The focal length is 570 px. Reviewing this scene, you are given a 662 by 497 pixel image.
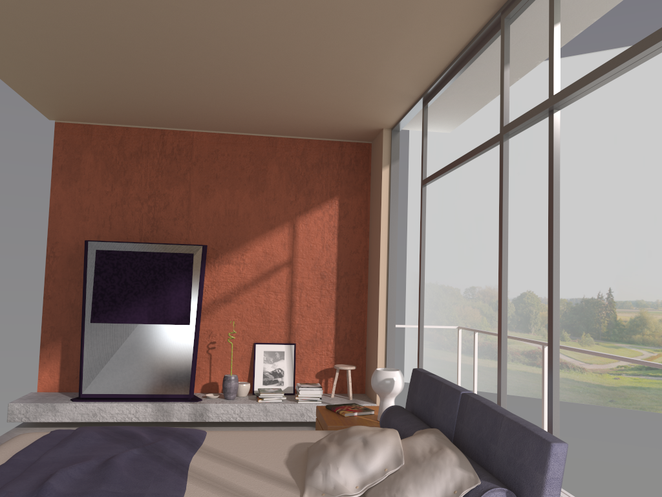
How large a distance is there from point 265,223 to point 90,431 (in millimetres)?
3600

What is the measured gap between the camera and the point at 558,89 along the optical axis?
2910mm

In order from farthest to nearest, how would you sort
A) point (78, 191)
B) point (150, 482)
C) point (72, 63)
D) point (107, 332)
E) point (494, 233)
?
point (494, 233)
point (78, 191)
point (107, 332)
point (72, 63)
point (150, 482)

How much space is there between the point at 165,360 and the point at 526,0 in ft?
14.7

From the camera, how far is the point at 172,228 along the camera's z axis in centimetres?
629

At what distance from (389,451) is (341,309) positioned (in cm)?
404

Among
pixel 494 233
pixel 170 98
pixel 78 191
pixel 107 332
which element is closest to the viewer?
pixel 170 98

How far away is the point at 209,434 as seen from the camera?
334 centimetres

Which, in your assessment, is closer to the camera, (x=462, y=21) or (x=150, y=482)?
(x=150, y=482)

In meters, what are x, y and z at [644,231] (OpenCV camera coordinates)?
(10.79, -0.57, 19.70)

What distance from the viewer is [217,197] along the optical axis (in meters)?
6.38

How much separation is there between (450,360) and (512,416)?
21.4 meters

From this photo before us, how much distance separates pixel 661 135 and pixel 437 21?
1937cm

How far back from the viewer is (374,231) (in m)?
6.32

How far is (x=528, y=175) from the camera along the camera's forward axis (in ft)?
71.8

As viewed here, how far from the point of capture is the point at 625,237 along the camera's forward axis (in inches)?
787

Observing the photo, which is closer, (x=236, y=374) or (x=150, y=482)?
(x=150, y=482)

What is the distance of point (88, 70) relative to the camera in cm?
469

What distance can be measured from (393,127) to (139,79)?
8.40 feet

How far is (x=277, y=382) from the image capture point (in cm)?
625

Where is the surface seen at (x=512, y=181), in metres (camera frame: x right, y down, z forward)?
(7.04, -2.59, 22.17)

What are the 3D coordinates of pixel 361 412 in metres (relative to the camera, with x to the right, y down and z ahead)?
(0.21, 1.14, 4.00)
